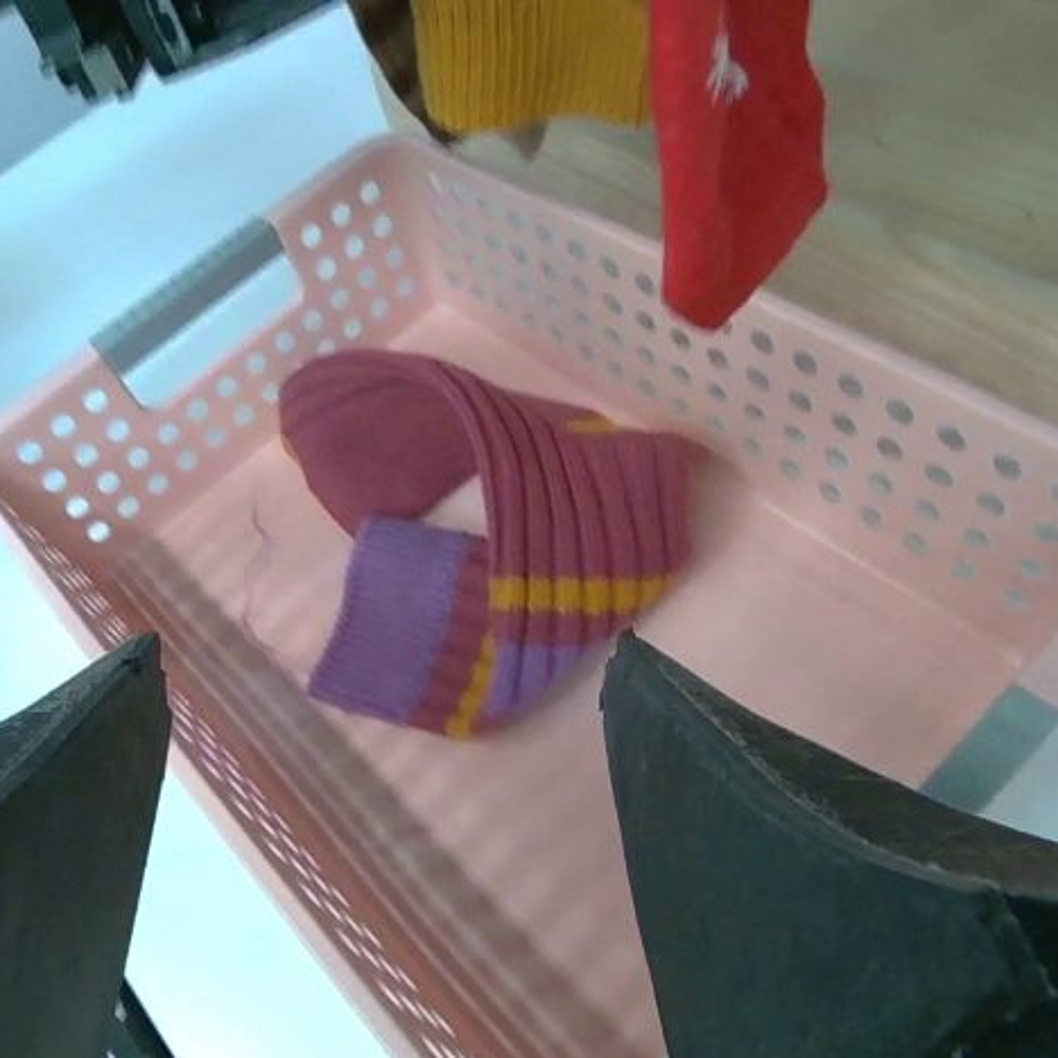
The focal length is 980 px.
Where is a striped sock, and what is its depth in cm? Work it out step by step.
Position in the image: (516, 532)
Edge pixels: (425, 731), (504, 392)
Size in pixels = √((504 - 425)² + (731 - 392)²) = 348 px
Real size ≈ 11.4 cm
Depth = focal length · real size / size in pixels = 980 · 11.4 / 348 = 32.1 cm
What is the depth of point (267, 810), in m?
0.28
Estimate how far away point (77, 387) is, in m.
0.35
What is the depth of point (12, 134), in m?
0.67
